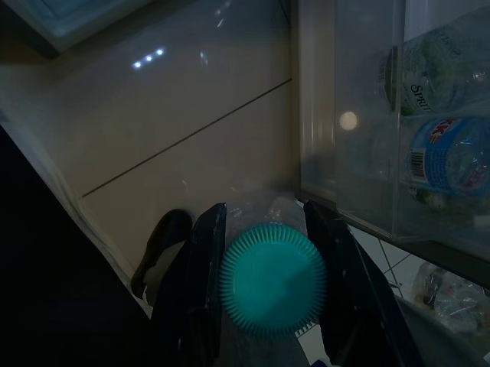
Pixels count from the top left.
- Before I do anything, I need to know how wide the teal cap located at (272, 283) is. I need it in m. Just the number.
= 0.03
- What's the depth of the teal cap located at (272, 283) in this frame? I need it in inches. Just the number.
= 3
